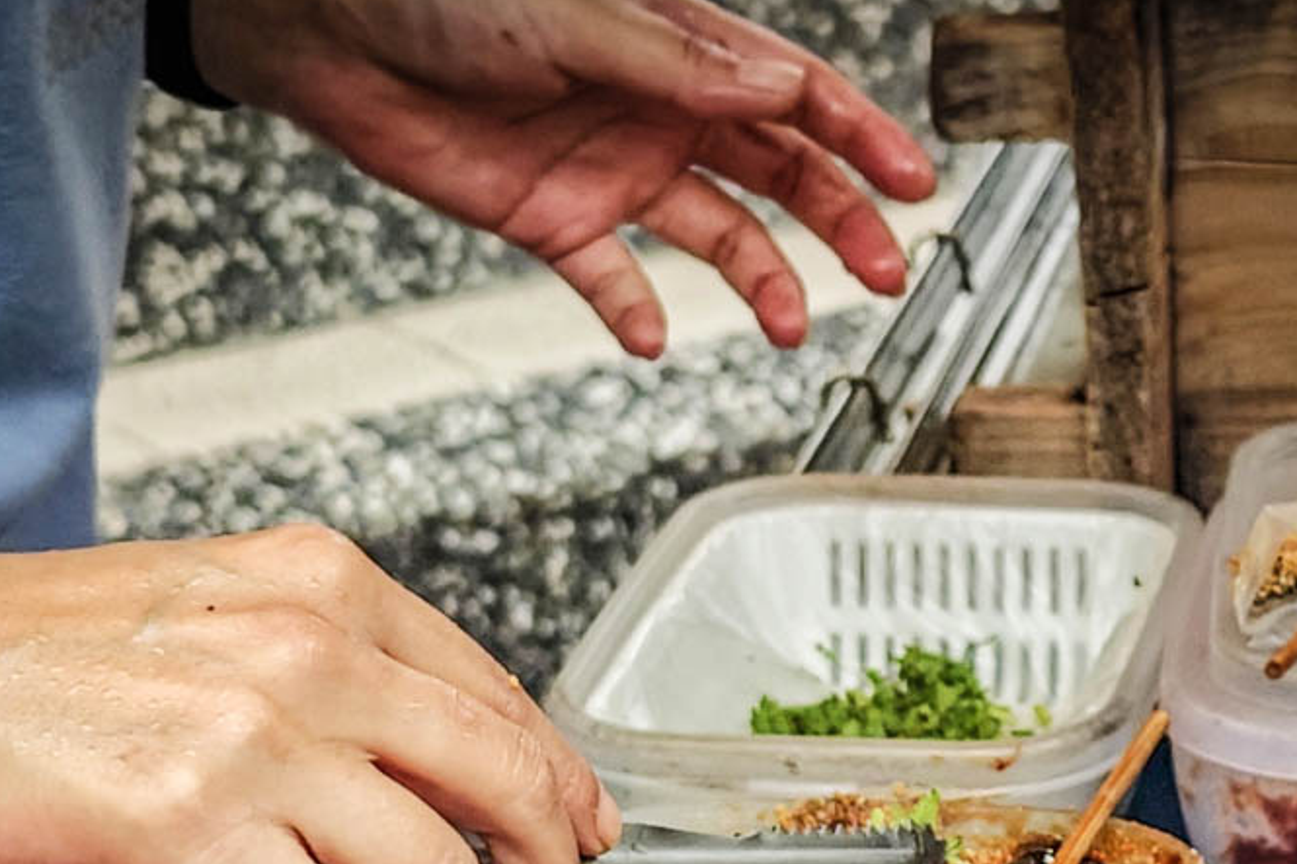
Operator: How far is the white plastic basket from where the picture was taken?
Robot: 41 inches from the camera.
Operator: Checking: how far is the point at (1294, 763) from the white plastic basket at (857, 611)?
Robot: That's roughly 8 inches.
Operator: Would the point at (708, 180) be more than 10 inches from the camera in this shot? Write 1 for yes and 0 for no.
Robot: 1
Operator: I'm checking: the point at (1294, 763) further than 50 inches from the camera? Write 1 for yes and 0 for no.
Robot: 0
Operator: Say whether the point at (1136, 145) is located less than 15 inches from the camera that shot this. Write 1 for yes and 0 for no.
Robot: 0
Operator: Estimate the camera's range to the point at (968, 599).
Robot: Roughly 41 inches from the viewpoint.
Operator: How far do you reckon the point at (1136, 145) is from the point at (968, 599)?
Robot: Estimated: 5 inches.
